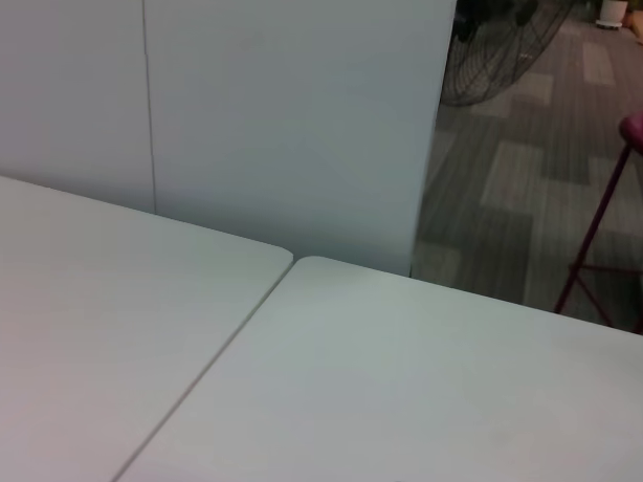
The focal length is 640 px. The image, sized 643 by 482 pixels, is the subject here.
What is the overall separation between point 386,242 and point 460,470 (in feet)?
1.185

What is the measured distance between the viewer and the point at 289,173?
0.835m

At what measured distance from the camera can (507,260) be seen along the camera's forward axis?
2.332 m

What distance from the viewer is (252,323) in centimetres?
70.1

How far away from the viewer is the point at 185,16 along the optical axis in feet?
2.538

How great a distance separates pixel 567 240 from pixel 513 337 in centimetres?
193.6

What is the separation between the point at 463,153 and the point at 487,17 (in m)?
1.823

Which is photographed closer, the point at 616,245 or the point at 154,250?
the point at 154,250

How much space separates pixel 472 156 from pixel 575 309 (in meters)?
1.313

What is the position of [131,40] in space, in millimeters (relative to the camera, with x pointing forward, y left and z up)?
(808, 240, 253)

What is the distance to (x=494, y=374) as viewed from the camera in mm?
660

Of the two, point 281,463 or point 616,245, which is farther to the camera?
point 616,245

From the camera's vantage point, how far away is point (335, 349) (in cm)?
67.5

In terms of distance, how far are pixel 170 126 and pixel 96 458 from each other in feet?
1.527

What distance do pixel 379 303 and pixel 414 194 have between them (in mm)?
150

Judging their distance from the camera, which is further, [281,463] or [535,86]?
[535,86]

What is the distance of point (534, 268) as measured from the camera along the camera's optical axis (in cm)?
229.3

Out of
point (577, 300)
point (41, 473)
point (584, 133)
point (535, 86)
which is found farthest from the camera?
point (535, 86)

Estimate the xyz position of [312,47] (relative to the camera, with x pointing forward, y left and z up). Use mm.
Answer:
(749, 10, 226)

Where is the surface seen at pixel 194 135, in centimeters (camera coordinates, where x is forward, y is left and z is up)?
(84.7, 16.9, 14.0)

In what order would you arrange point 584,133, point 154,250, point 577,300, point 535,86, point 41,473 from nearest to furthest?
point 41,473 < point 154,250 < point 577,300 < point 584,133 < point 535,86

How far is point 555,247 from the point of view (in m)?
2.444

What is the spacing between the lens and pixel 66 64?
0.850 m
